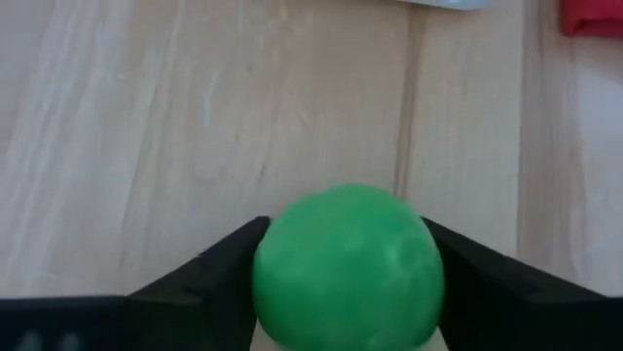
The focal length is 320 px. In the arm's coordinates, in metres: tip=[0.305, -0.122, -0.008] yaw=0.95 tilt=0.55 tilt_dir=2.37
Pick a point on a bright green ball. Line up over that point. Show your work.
Bright green ball: at (345, 265)
Spot straight below the gripper: (343, 234)
Gap right in the picture ≈ -0.007 m
Gap up in the picture ≈ -0.007 m
Picture right, in the arm's axes = (cos(yaw), sin(yaw)) = (cos(0.95), sin(0.95)) = (0.582, 0.813)
Picture up, in the arm's axes = (-sin(yaw), cos(yaw)) = (-0.813, 0.582)
Move = gap right · picture right + gap up · picture up = -0.007 · (0.582, 0.813) + (-0.007) · (-0.813, 0.582) = (0.002, -0.010) m
Goal = tip + move = (0.305, -0.122) + (0.002, -0.010) = (0.307, -0.132) m
Length of the move = √(0.002² + (-0.010)²) = 0.010 m
Already lined up (within 0.02 m)? 0.010 < 0.02, so yes
